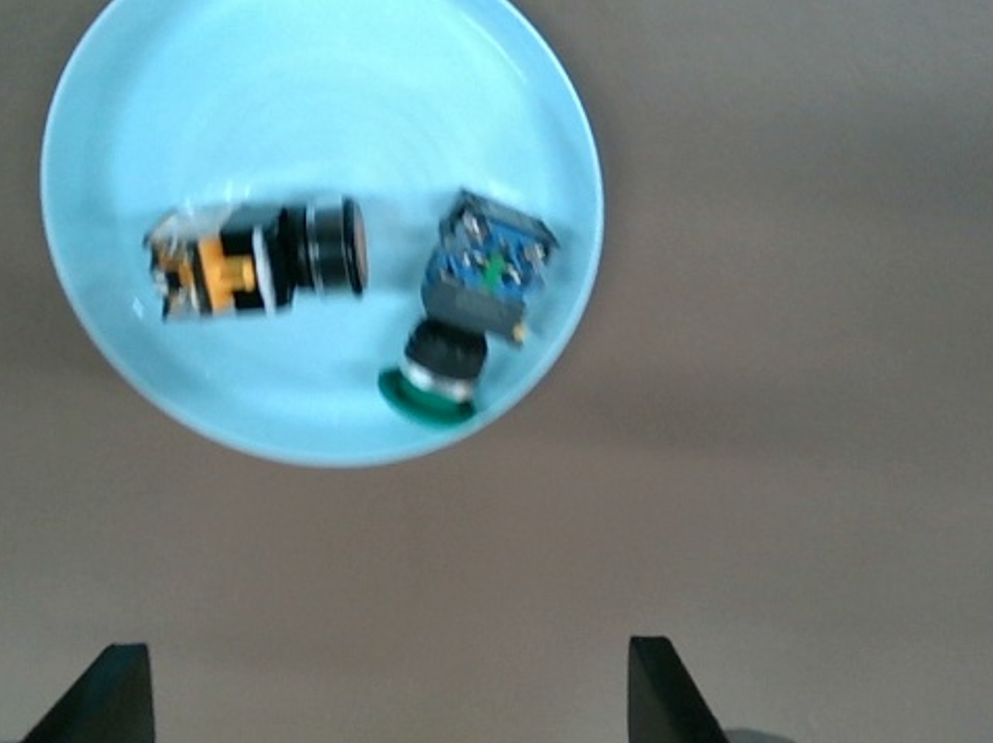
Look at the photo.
- fingertips to the round light blue dish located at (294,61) along approach axis: 11.1 centimeters
- left or right from the gripper to the round light blue dish: Left
- Image up/down needed from the tool axis for the round light blue dish: Up
